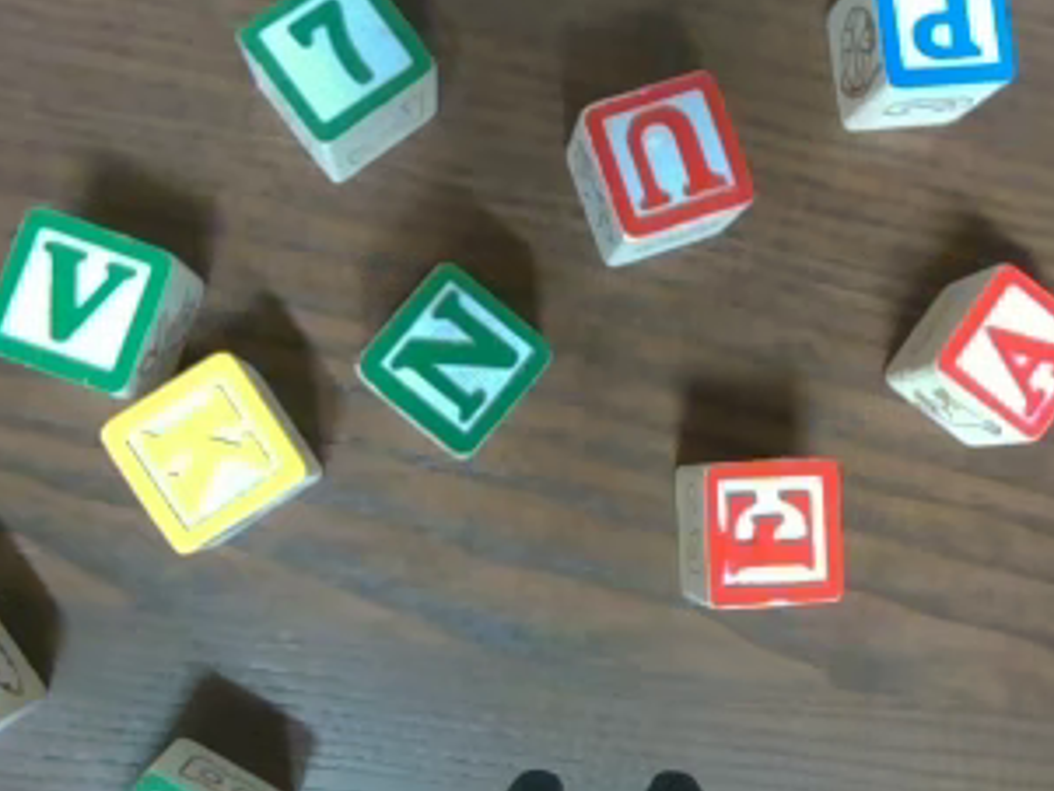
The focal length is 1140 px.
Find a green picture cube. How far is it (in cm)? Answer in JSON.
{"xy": [456, 358], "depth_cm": 23.0}
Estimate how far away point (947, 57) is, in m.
0.247
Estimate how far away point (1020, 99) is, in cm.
28.1
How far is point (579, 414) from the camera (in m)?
0.264
